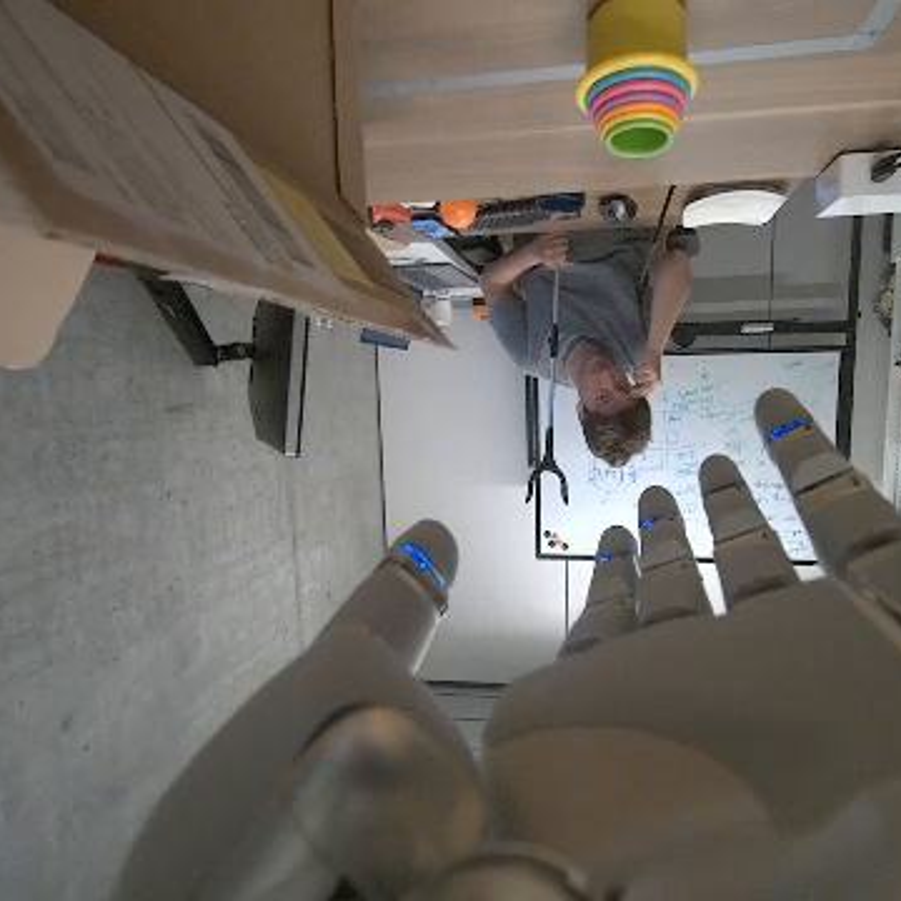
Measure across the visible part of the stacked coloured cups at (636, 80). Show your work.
Physical size ~ 8.0 cm
Edge pixels: (579, 80), (697, 80)
Size in the image = 697 - 579 = 118 px
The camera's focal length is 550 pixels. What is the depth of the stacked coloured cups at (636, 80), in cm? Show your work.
Depth = focal length * physical size / size in the image = 550 * 8.0 / 118 = 37.3 cm
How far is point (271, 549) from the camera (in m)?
1.771
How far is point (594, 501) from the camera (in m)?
2.310
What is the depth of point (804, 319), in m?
2.333
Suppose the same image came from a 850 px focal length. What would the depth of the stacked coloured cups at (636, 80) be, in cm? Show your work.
Depth = focal length * physical size / size in the image = 850 * 8.0 / 118 = 57.6 cm
